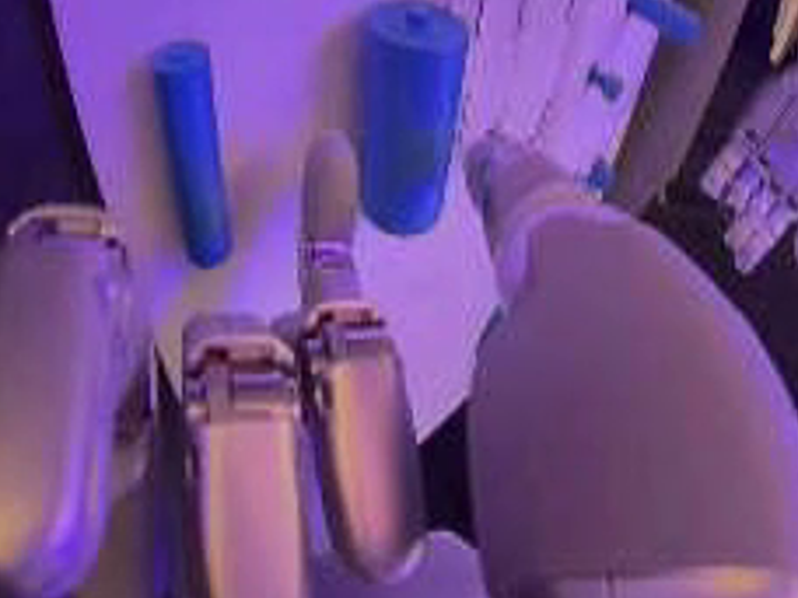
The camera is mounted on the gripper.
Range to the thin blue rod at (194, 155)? 10.3cm.
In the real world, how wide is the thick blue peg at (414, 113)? 2.9cm.
